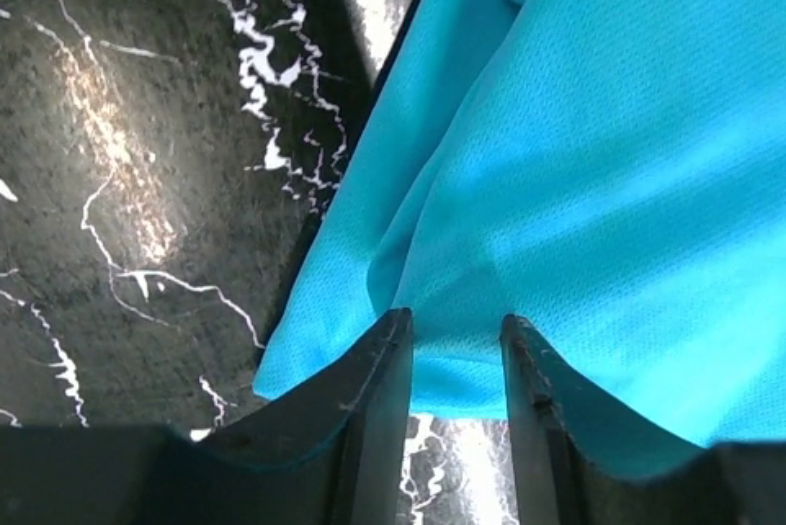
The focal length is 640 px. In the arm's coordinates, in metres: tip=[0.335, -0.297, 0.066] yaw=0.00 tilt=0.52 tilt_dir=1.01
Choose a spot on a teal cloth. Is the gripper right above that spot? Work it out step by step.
Teal cloth: at (675, 131)
Spot straight below the gripper: (450, 316)
Gap right in the picture ≈ 0.052 m
Gap up in the picture ≈ 0.043 m
Picture right, in the arm's axes = (cos(yaw), sin(yaw)) = (cos(0.00), sin(0.00)) = (1.000, 0.000)
Picture up, in the arm's axes = (-sin(yaw), cos(yaw)) = (0.000, 1.000)
Move = gap right × picture right + gap up × picture up = 0.052 × (1.000, 0.000) + 0.043 × (0.000, 1.000) = (0.052, 0.043) m
Goal = tip + move = (0.335, -0.297) + (0.052, 0.043) = (0.387, -0.254) m
Length of the move = √(0.052² + 0.043²) = 0.067 m
Lined up (within 0.02 m)? 0.067 ≥ 0.02, so no
